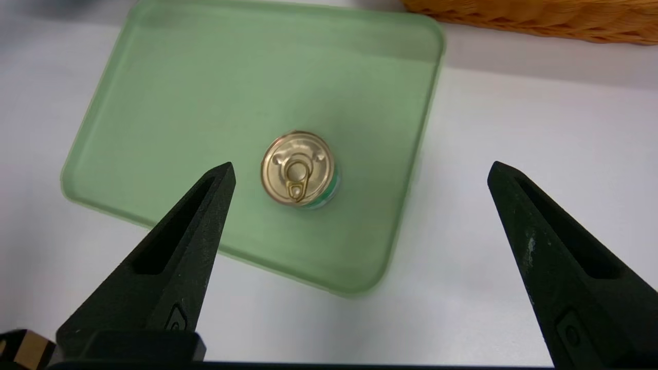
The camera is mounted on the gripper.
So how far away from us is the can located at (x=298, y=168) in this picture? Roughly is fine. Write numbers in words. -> twenty-eight centimetres
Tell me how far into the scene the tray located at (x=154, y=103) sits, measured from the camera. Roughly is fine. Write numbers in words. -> thirty-eight centimetres
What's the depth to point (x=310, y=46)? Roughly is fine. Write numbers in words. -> thirty-five centimetres
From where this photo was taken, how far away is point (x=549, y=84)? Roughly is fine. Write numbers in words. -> twenty-nine centimetres
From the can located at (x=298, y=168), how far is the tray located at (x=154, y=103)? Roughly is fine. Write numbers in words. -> twenty-one centimetres
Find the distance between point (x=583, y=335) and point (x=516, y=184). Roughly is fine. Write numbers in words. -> five centimetres
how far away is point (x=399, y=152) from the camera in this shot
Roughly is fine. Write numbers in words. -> thirty centimetres
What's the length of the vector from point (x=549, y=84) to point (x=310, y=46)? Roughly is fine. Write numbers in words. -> twenty-three centimetres
